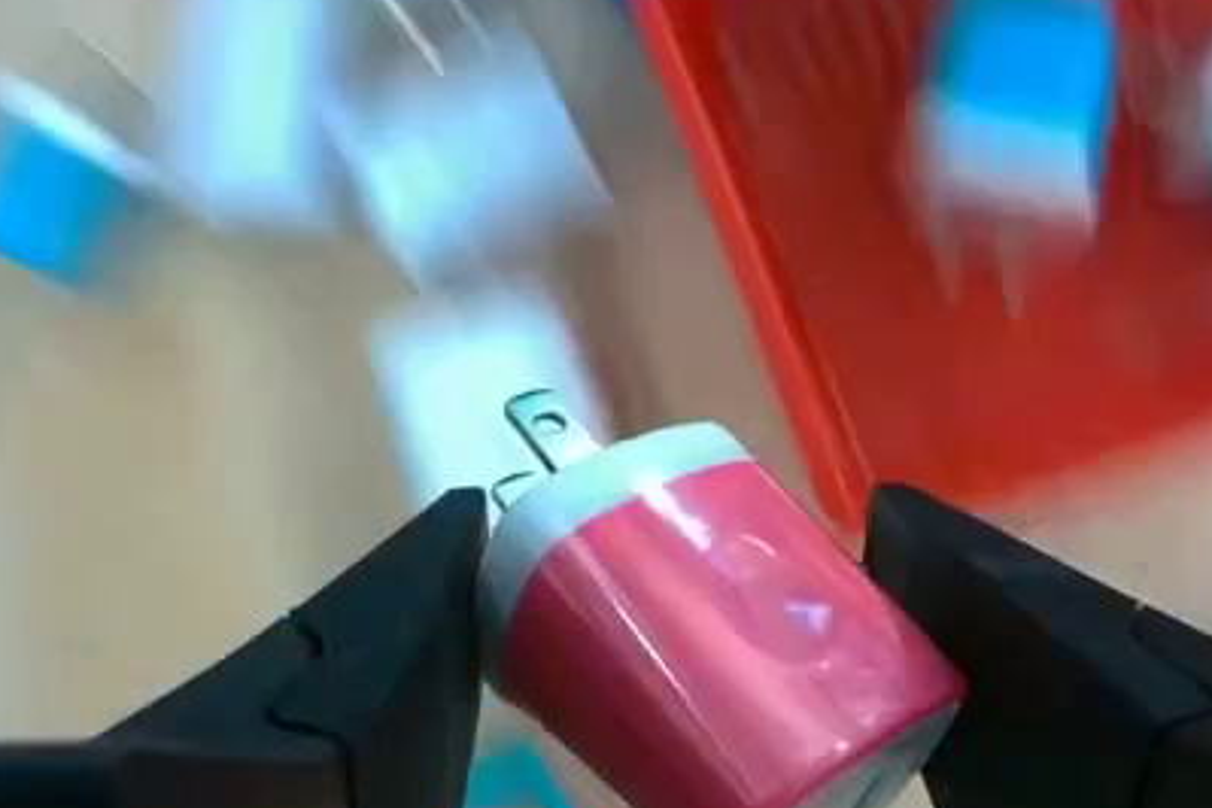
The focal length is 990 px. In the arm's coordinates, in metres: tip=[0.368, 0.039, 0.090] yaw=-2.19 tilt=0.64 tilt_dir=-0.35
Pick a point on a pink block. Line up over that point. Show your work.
Pink block: pixel (709, 648)
Where the gripper would land: (703, 538)
Error right in the image ~ 0.003 m
Error up in the image ~ -0.011 m
Image right, in the arm's axes = (cos(yaw), sin(yaw)) = (cos(-2.19), sin(-2.19)) = (-0.580, -0.814)
Image up, in the arm's axes = (-sin(yaw), cos(yaw)) = (0.814, -0.580)
Move = error right * image right + error up * image up = 0.003 * (-0.580, -0.814) + (-0.011) * (0.814, -0.580) = (-0.011, 0.004) m
Target = tip + move = (0.368, 0.039) + (-0.011, 0.004) = (0.357, 0.043) m
Distance to move = sqrt((-0.011)**2 + 0.004**2) = 0.012 m
Lined up already (within 0.02 m)? 0.012 < 0.02, so yes
